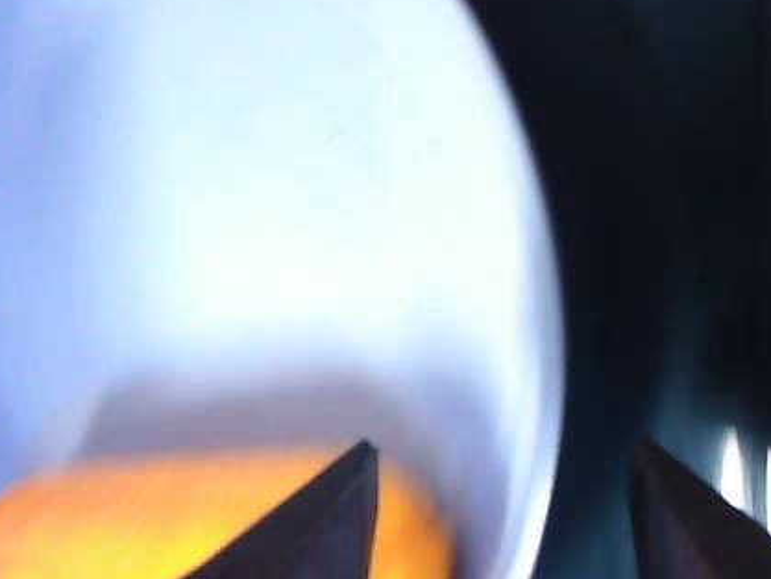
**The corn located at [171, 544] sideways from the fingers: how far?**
left: 6.0 cm

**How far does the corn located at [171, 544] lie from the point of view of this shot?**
about 14.9 cm

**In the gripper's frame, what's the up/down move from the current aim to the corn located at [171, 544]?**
down: 2.8 cm

